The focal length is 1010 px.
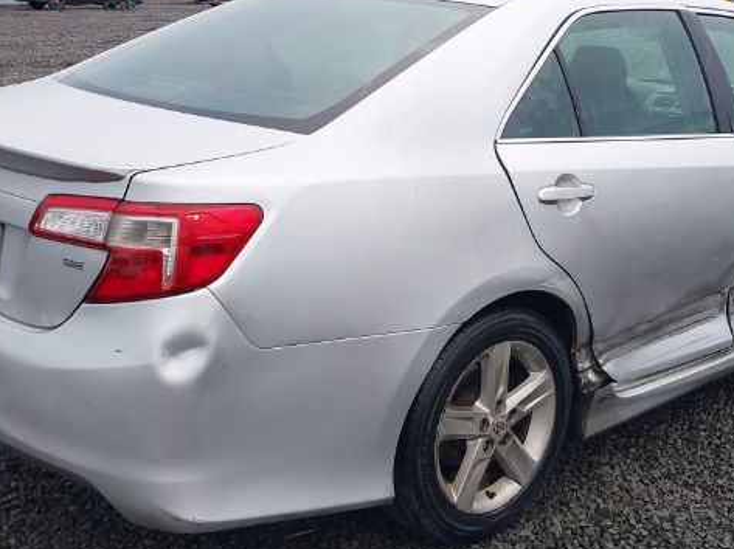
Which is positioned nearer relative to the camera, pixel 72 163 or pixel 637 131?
pixel 72 163

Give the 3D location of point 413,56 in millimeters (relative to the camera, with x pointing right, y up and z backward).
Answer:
(129, 599, -2768)

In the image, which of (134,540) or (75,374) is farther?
(134,540)

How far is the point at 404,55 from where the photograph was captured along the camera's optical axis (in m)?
2.80

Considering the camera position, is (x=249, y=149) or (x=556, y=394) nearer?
(x=249, y=149)

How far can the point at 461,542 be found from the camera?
2774 millimetres

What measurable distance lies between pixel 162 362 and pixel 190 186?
0.38 m

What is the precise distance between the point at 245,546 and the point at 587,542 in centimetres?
96

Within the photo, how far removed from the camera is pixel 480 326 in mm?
2604

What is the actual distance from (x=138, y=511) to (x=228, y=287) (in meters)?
0.54

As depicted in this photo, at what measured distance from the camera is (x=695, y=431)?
3518 millimetres

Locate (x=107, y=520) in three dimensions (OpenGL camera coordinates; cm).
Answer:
(-73, -70, -294)

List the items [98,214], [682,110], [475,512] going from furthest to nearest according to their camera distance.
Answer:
[682,110], [475,512], [98,214]

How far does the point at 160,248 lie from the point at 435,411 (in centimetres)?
81

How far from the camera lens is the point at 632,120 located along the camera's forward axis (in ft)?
10.3

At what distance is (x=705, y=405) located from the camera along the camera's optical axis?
12.2 ft

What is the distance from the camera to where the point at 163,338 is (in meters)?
2.19

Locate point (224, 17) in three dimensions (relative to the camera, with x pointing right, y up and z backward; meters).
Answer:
(-0.49, 0.89, -3.52)

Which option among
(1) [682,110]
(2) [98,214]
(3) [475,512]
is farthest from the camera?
(1) [682,110]

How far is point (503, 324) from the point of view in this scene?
105 inches

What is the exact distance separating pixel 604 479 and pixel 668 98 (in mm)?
1279

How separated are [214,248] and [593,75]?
147cm

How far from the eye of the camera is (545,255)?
2.72 metres
